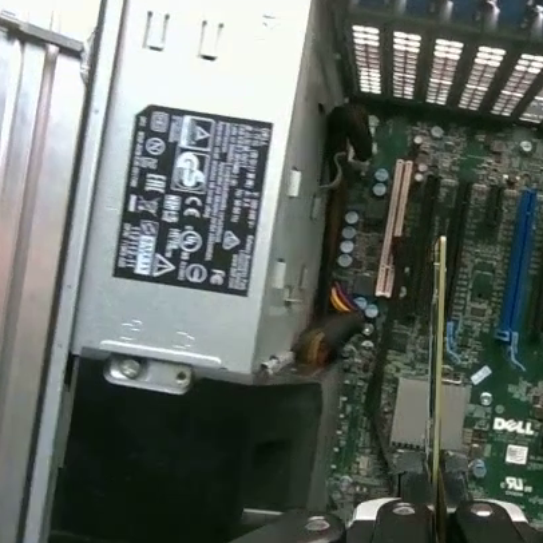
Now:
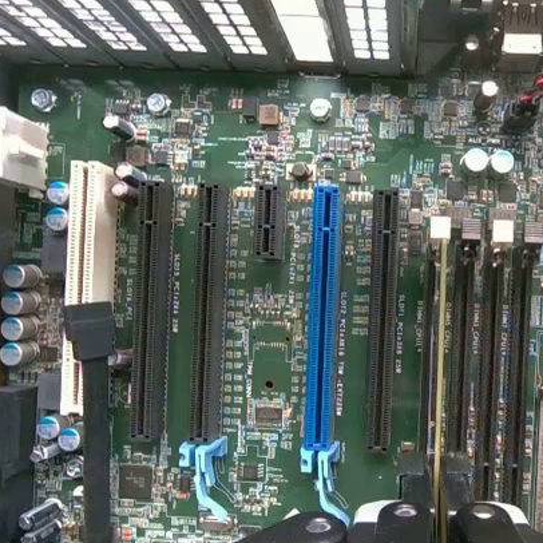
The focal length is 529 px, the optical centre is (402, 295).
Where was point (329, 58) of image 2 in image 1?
[539, 121]
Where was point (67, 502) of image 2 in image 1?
[358, 348]
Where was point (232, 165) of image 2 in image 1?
[473, 171]
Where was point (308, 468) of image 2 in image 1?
[506, 339]
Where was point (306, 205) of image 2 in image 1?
[512, 198]
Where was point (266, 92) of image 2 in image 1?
[497, 133]
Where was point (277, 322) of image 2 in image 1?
[489, 261]
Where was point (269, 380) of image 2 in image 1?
[480, 293]
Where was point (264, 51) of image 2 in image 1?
[508, 114]
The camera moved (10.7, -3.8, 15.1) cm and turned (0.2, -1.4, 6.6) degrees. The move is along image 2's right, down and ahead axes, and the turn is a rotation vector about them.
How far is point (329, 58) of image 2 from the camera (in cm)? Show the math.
Match in image 1: (539, 121)
Lens distortion: small
Corrected for the turn = (539, 121) rotated by (-0.2, 1.4, -6.6) degrees = (532, 107)
Disparity in x = 532 − 329 = 203 px
Pixels from centre = 532 − 402 = 130 px
Depth = (focal length × move right − pixels from centre × move ahead) ÷ disparity = (529 × 10.7 − 130 × 15.1) ÷ 203 = (5660.3 − 1963) ÷ 203 = 3697.3 ÷ 203 = 18.2 cm
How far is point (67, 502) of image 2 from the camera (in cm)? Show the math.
Match in image 1: (358, 348)
Lens distortion: small
Corrected for the turn = (358, 348) rotated by (-0.2, 1.4, -6.6) degrees = (377, 354)
Disparity in x = 377 − 67 = 310 px
Pixels from centre = 377 − 402 = -25 px
Depth = (focal length × move right − pixels from centre × move ahead) ÷ disparity = (529 × 10.7 − (-25) × 15.1) ÷ 310 = (5660.3 − (-377.5)) ÷ 310 = 6037.8 ÷ 310 = 19.5 cm
